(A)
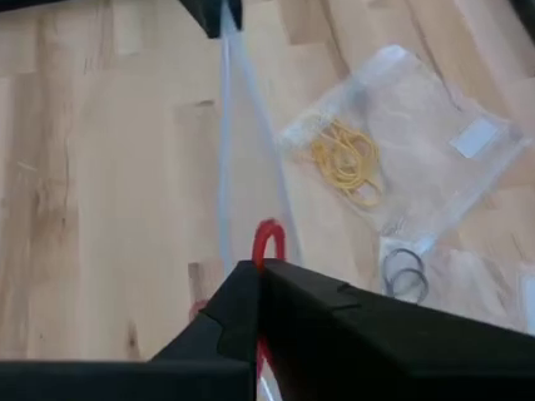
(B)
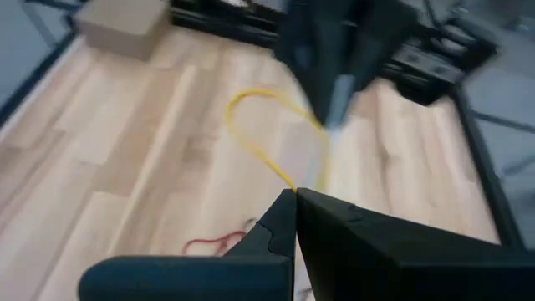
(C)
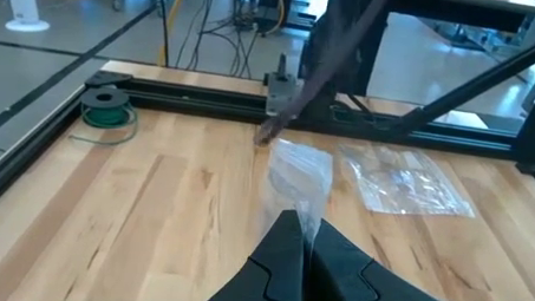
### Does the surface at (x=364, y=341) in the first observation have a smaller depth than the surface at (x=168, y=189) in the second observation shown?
yes

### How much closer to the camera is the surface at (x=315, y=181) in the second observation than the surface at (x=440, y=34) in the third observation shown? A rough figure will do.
4151 millimeters

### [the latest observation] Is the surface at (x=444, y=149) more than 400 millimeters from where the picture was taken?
yes

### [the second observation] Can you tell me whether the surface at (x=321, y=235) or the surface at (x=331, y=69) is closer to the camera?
the surface at (x=321, y=235)

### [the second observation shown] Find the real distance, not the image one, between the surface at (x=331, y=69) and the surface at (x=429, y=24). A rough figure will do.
~89 millimeters

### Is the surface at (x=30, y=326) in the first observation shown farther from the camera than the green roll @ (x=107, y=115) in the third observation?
no

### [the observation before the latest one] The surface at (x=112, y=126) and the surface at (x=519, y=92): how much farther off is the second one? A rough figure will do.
~1615 millimeters

